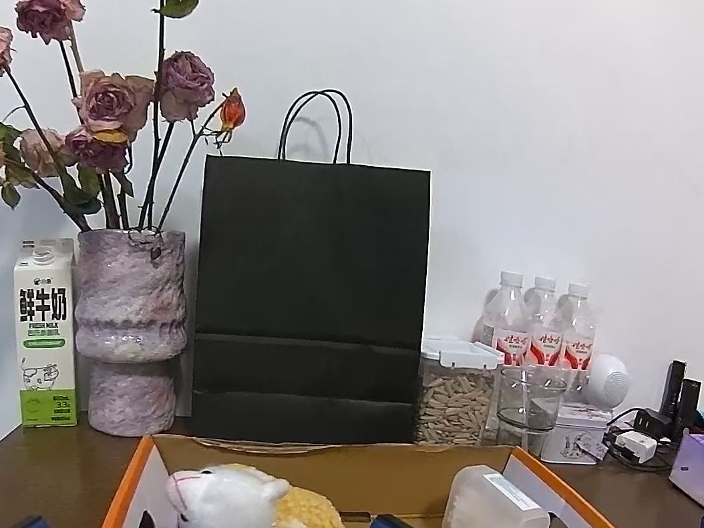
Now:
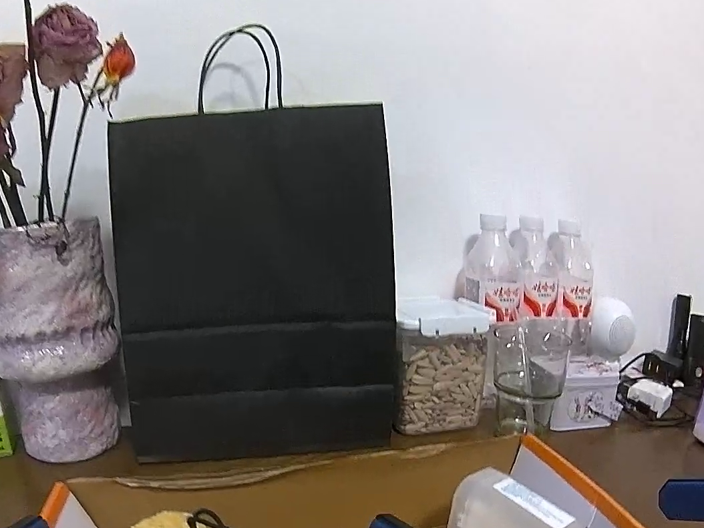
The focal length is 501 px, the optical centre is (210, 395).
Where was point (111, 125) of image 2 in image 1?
[209, 157]
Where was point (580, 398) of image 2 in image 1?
[570, 437]
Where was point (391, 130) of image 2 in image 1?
[434, 194]
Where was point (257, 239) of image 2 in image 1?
[317, 270]
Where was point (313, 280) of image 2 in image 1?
[358, 309]
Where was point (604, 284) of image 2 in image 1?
[605, 343]
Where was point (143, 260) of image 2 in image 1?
[221, 274]
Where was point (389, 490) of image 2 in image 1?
[404, 475]
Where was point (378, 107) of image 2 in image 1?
[426, 174]
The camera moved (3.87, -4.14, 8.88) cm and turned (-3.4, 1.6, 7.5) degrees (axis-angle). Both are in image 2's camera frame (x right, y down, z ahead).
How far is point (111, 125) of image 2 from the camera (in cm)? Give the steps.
Match in image 1: (209, 157)
Lens distortion: too large to triangulate
Estimated depth: about 40.1 cm
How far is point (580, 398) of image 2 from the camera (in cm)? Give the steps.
Match in image 1: (570, 437)
Lens distortion: too large to triangulate
Estimated depth: about 44.0 cm
